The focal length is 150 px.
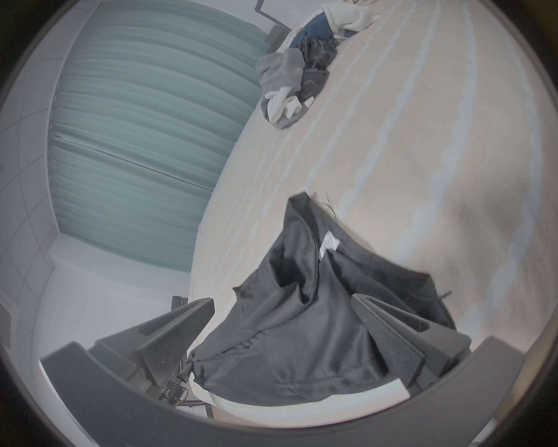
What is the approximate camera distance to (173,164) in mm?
1303

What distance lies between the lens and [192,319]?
65mm

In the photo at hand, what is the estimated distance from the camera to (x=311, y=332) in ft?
0.40

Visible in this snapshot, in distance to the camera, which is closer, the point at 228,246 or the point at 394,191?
the point at 394,191

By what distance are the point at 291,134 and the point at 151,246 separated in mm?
2458

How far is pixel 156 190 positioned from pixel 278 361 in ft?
6.35

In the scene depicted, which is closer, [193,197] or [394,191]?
[394,191]

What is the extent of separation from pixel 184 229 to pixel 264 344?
205.3 cm

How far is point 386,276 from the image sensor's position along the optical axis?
0.312 ft

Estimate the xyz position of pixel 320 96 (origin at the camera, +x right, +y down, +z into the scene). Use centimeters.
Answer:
(8.8, -27.0, 25.5)

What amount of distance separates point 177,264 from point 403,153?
9.160 feet

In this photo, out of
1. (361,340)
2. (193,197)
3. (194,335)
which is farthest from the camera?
(193,197)

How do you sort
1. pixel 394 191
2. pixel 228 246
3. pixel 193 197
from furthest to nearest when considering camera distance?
pixel 193 197 > pixel 228 246 > pixel 394 191

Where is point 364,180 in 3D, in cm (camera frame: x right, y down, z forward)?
(8.9, -4.5, 14.1)

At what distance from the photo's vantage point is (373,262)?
10.8 cm

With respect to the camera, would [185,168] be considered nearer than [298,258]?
No

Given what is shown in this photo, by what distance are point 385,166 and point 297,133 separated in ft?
0.72

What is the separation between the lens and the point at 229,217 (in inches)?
20.53

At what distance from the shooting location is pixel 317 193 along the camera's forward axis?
19.4 centimetres

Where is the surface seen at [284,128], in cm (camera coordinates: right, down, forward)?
(1.4, -24.2, 34.5)

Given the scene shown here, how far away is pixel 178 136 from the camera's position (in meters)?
1.16

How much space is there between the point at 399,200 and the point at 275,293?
154 mm

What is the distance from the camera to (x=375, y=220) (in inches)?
4.81
